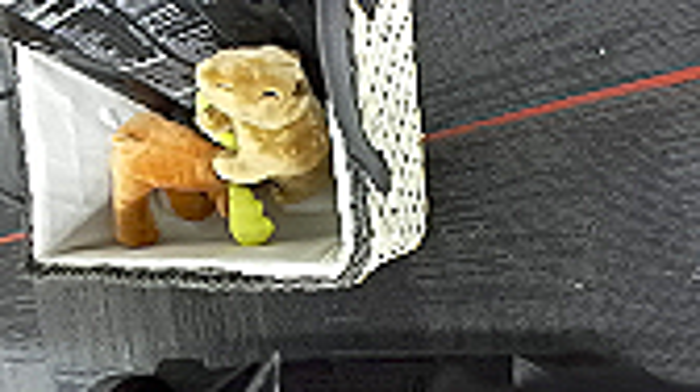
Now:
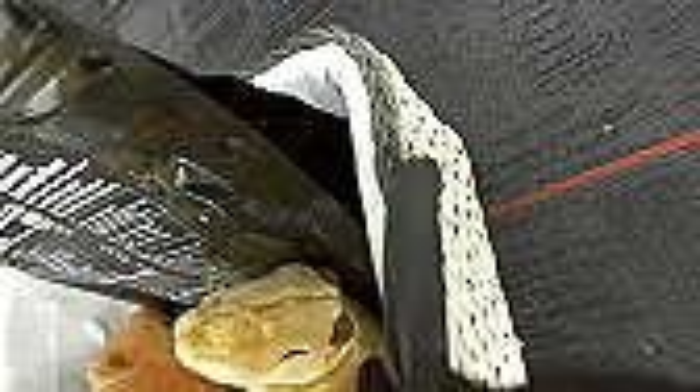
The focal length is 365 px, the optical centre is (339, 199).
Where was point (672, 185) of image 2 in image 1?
[650, 124]
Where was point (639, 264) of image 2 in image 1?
[593, 200]
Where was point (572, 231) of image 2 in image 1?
[537, 159]
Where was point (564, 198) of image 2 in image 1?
[539, 122]
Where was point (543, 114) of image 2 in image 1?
[539, 28]
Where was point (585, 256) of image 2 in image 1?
[545, 186]
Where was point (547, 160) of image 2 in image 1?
[532, 79]
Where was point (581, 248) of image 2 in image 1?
[542, 177]
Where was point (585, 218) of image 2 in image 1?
[554, 148]
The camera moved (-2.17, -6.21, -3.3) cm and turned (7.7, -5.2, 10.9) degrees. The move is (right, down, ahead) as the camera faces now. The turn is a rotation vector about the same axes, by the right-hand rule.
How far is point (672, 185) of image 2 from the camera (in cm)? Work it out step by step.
In image 1: (650, 124)
Lens distortion: small
Corrected for the turn = (650, 124) rotated by (-7.7, 5.2, -10.9) degrees = (684, 106)
Disparity in y = 106 − 185 = -79 px
Pixels from centre = 106 − 199 = -93 px
Depth = (focal length × move down − pixels from centre × move ahead) / disparity = (365 × (-6.21) − (-93) × (-3.3)) / (-79) = (-2266.65 − 306.9) / (-79) = -2573.55 / (-79) = 32.6 cm
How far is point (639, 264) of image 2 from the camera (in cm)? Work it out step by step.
In image 1: (593, 200)
Lens distortion: small
Corrected for the turn = (593, 200) rotated by (-7.7, 5.2, -10.9) degrees = (646, 196)
Disparity in y = 196 − 264 = -68 px
Pixels from centre = 196 − 199 = -3 px
Depth = (focal length × move down − pixels from centre × move ahead) / disparity = (365 × (-6.21) − (-3) × (-3.3)) / (-68) = (-2266.65 − 9.9) / (-68) = -2276.55 / (-68) = 33.5 cm
